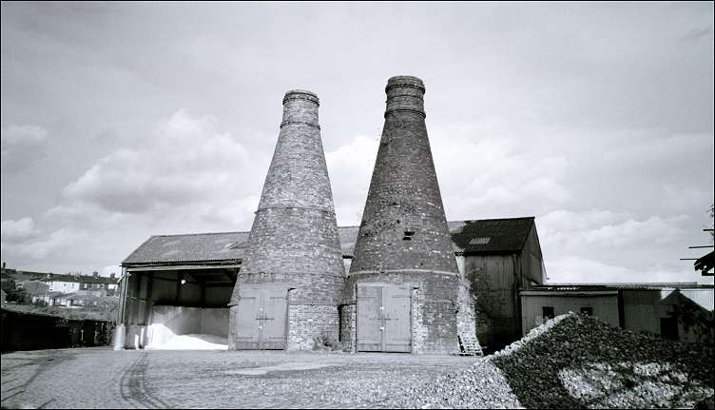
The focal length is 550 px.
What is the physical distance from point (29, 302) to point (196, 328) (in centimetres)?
2627

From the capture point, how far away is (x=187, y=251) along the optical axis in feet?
90.1

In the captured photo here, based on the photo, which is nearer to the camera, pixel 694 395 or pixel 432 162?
pixel 694 395

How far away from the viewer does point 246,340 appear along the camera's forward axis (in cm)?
1800

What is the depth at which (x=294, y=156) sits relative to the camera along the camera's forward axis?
19641 mm

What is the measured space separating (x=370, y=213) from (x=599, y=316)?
9.72 metres

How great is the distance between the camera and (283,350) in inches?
691

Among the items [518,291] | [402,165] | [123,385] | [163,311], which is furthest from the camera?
[163,311]

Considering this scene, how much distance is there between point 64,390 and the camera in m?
8.20

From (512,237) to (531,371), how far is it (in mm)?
15694

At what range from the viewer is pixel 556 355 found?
35.7 ft

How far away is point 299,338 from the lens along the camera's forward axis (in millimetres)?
17609

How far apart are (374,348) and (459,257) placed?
877cm

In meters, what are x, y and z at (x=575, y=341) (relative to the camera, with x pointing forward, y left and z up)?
(11.59, -4.56, -2.86)

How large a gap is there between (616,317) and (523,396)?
13976 mm

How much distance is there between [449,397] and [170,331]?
2282 centimetres

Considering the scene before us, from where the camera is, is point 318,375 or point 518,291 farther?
point 518,291

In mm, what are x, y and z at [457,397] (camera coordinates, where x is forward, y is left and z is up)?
(7941, -1437, -2752)

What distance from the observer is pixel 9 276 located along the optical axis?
5200 centimetres

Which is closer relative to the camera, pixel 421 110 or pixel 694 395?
pixel 694 395

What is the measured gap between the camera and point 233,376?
998 centimetres

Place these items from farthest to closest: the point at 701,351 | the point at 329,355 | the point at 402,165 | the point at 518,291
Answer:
the point at 518,291 > the point at 402,165 > the point at 329,355 > the point at 701,351

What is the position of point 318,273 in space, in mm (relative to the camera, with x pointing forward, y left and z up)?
(18328, 1273, -2264)
